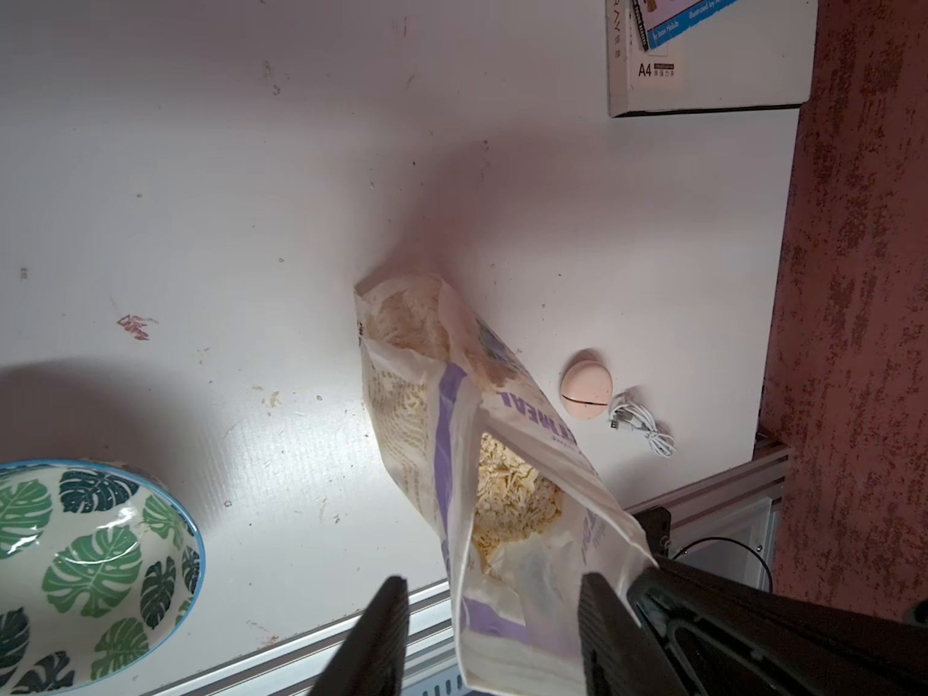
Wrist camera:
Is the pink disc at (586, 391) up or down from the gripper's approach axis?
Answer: The gripper should go down.
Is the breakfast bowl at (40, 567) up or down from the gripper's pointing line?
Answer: The gripper should go down.
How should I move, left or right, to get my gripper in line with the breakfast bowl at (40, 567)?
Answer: Left, as far as I can tell.
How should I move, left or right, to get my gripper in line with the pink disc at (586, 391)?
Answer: Right, as far as I can tell.
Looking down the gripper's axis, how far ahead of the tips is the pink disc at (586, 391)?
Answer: About 242 mm along the axis.
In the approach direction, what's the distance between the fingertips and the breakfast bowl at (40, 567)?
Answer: 93 mm along the approach axis.
